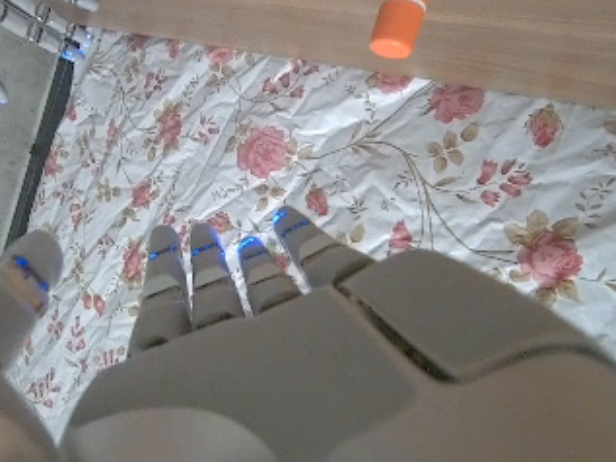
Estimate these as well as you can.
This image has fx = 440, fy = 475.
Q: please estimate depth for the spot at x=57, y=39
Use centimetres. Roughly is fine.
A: 39 cm
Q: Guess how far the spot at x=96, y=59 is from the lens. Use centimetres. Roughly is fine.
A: 83 cm
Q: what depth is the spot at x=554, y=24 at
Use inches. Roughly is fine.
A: 17 in
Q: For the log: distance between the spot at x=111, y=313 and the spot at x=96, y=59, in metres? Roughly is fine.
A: 0.49 m
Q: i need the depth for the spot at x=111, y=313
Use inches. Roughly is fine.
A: 30 in
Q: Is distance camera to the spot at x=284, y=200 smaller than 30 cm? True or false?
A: false
